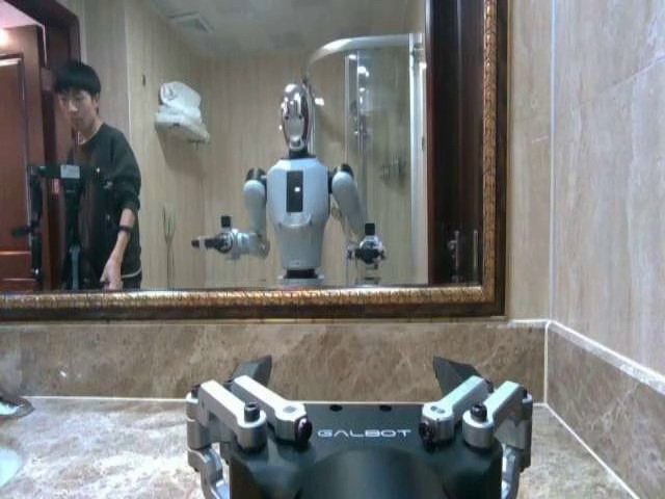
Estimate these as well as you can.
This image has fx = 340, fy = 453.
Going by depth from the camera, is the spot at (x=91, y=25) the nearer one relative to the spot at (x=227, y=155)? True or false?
true
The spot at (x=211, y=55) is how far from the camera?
approx. 3.09 m
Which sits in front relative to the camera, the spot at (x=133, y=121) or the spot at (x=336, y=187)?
the spot at (x=336, y=187)
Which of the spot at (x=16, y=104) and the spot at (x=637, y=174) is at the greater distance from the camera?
the spot at (x=16, y=104)
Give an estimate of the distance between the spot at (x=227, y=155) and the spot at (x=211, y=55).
approx. 0.68 m
